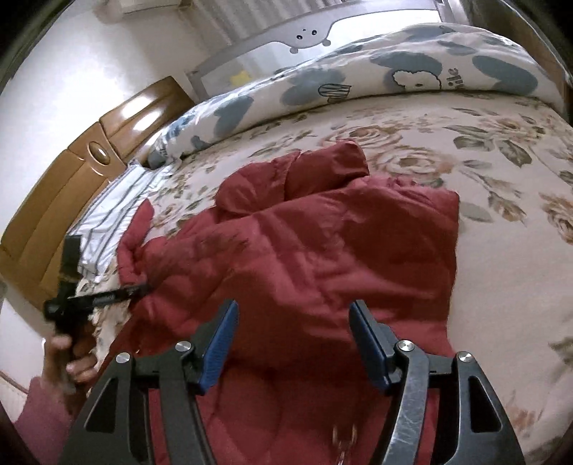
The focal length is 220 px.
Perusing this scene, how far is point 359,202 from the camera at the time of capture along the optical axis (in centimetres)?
18.8

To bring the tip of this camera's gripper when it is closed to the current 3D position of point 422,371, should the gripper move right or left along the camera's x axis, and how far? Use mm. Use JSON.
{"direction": "right", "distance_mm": 46}

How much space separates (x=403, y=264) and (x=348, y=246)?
49 mm

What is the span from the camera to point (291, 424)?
127mm

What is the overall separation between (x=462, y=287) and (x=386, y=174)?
0.680 feet

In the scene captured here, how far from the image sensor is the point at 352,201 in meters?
0.192

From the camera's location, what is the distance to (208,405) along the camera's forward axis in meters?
0.152

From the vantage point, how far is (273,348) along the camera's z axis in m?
0.157

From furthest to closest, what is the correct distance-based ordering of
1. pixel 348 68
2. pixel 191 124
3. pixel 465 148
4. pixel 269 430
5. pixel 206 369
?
pixel 191 124 → pixel 348 68 → pixel 465 148 → pixel 269 430 → pixel 206 369

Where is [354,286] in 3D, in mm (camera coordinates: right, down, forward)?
(50, 33, 164)

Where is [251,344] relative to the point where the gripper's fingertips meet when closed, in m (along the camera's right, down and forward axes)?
(-0.032, 0.046, 0.034)

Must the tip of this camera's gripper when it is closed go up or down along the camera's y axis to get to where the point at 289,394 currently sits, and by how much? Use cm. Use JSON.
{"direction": "down", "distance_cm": 8.2}

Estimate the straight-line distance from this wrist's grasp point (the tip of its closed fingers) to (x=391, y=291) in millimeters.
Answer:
80

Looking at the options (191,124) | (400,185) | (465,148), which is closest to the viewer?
(400,185)

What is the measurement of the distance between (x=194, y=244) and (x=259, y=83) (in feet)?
2.673

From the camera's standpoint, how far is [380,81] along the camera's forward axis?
0.477 metres

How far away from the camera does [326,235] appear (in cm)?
18.9

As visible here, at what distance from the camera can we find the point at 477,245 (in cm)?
17.8

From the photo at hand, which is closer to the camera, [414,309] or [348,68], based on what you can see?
[414,309]

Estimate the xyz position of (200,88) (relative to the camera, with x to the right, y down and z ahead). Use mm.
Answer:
(-694, -1193, 1272)

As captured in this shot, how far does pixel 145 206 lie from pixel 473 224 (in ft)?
2.436

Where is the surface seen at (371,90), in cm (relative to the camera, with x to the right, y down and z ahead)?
(24.4, -46.0, 51.0)

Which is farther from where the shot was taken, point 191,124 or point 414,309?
point 191,124

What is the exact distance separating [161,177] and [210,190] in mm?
514

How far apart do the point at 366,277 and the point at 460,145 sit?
1.087 ft

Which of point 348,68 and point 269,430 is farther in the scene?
point 348,68

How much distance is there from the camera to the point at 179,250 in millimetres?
247
